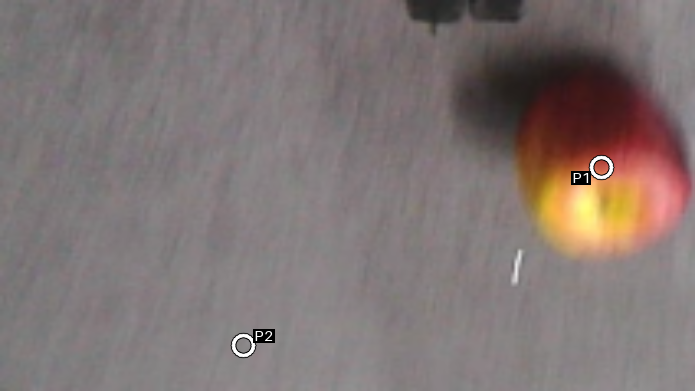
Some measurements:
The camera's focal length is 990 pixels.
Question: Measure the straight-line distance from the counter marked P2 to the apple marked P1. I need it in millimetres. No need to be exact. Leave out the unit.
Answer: 295

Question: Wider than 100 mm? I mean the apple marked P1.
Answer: no

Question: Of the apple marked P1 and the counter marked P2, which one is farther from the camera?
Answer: counter

